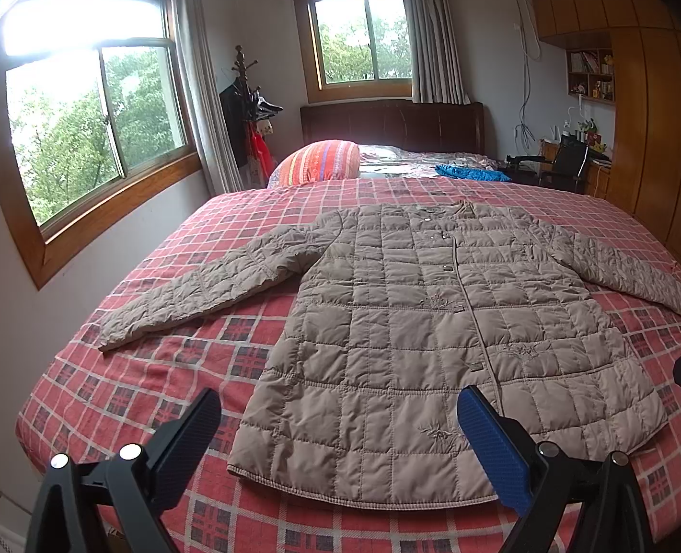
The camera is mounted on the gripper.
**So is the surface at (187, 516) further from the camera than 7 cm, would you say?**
yes

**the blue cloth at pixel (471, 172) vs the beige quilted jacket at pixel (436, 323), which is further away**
blue cloth

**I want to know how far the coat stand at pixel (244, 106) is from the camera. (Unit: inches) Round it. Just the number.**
85

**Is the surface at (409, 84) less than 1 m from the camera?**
no

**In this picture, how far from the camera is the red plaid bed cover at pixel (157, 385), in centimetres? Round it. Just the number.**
30

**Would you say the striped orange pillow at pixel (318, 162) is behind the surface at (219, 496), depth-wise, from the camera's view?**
yes

